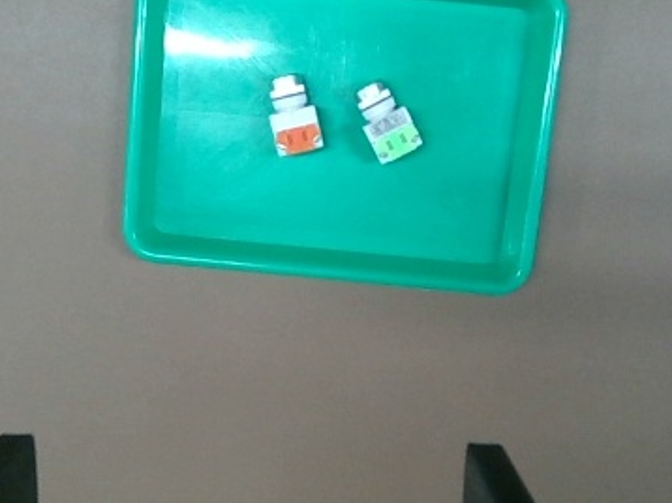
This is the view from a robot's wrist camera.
Q: Tell me how far it is between point column 597, row 115 and point column 8, row 147. Answer in centimeters.
A: 49 centimetres
Q: Say the depth of point column 620, row 417. Answer in centimeters.
A: 66 centimetres
Q: distance camera point column 8, row 147
Answer in centimeters.
A: 60 centimetres
Q: dist point column 57, row 104 to point column 620, row 417 (centimeters)?
A: 56 centimetres
Q: How far from the camera would you say point column 597, row 115 is (centimeters)?
A: 61 centimetres
Q: In this picture, how far from the camera is point column 57, row 104 (centimeters)?
A: 59 centimetres
Q: Could you estimate how far point column 601, row 36 is from the camera (centimeters)?
A: 59 centimetres
Q: depth from camera for point column 137, row 344
Answer in centimeters.
A: 64 centimetres
